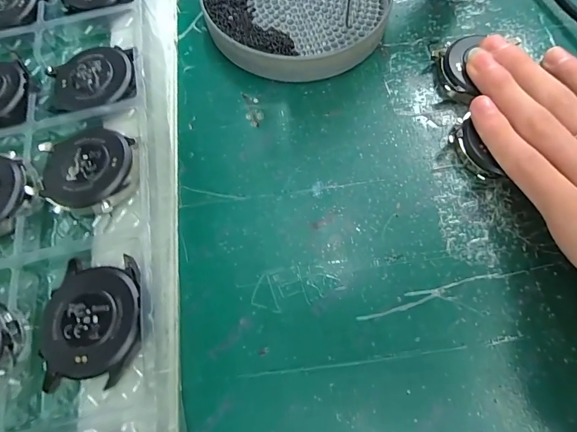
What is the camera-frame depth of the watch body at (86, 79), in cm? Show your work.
Edge pixels: (50, 89), (135, 71)
Physical span across the view: about 4.8 cm
Apparent span = sqrt((135 - 50)^2 + (89 - 71)^2) = 87 px
Focal length: about 340 px
Depth = focal length * physical span / apparent span = 340 * 4.8 / 87 = 18.8 cm
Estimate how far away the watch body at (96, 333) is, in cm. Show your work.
Edge pixels: (77, 258), (77, 381)
Physical span across the view: about 5.3 cm
Apparent span = 381 - 258 = 123 px
Depth = focal length * physical span / apparent span = 340 * 5.3 / 123 = 14.7 cm
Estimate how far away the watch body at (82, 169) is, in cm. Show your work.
Edge pixels: (42, 169), (132, 169)
Physical span across the view: about 4.5 cm
Apparent span = 132 - 42 = 90 px
Depth = focal length * physical span / apparent span = 340 * 4.5 / 90 = 17.0 cm
